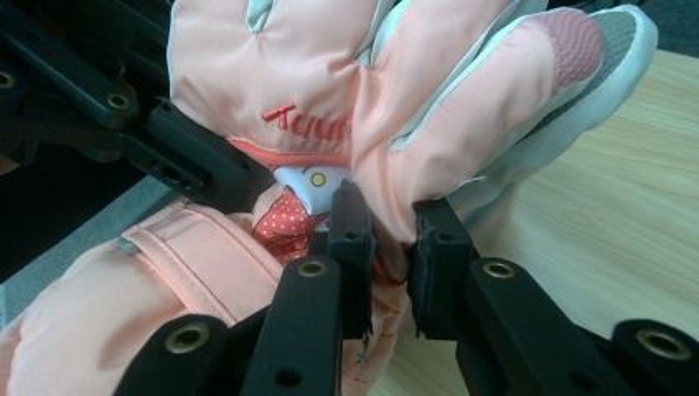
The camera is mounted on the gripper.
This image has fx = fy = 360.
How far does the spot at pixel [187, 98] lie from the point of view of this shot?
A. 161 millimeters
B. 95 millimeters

B

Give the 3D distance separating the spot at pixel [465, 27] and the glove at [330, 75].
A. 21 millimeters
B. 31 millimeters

B

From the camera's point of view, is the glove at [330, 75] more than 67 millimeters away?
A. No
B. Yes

B

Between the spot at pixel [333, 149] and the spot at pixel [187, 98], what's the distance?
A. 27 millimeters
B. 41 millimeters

B

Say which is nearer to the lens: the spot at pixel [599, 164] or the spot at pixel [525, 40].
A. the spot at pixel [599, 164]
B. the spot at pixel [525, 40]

B

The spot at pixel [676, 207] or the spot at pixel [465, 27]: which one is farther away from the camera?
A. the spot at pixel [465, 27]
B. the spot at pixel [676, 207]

B

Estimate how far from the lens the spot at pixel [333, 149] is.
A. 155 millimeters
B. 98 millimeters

B

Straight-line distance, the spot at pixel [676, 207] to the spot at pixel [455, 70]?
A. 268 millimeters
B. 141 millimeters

A

